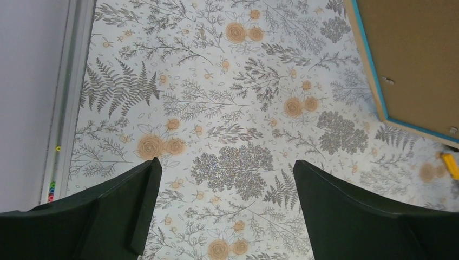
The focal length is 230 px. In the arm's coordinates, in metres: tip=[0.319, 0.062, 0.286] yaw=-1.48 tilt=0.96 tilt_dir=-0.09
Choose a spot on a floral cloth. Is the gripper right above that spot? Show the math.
Floral cloth: at (227, 92)
Where the gripper would land: (190, 152)
Offset right in the image ≈ 0.064 m
Offset up in the image ≈ 0.113 m
Image right, in the arm's axes = (cos(yaw), sin(yaw)) = (cos(-1.48), sin(-1.48)) = (0.091, -0.996)
Image up, in the arm's axes = (-sin(yaw), cos(yaw)) = (0.996, 0.091)
Move = offset right × image right + offset up × image up = 0.064 × (0.091, -0.996) + 0.113 × (0.996, 0.091) = (0.118, -0.053) m
Goal = tip + move = (0.319, 0.062) + (0.118, -0.053) = (0.437, 0.009) m
Distance to move = √(0.118² + (-0.053)²) = 0.129 m
Lined up (within 0.02 m)? 0.129 ≥ 0.02, so no
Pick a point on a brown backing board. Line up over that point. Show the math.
Brown backing board: at (400, 40)
Where the gripper would land: (190, 152)
Offset right in the image ≈ 0.257 m
Offset up in the image ≈ 0.151 m
Image right, in the arm's axes = (cos(yaw), sin(yaw)) = (cos(-1.48), sin(-1.48)) = (0.091, -0.996)
Image up, in the arm's axes = (-sin(yaw), cos(yaw)) = (0.996, 0.091)
Move = offset right × image right + offset up × image up = 0.257 × (0.091, -0.996) + 0.151 × (0.996, 0.091) = (0.174, -0.242) m
Goal = tip + move = (0.319, 0.062) + (0.174, -0.242) = (0.493, -0.180) m
Distance to move = √(0.174² + (-0.242)²) = 0.298 m
Already lined up (within 0.02 m)? 0.298 ≥ 0.02, so no
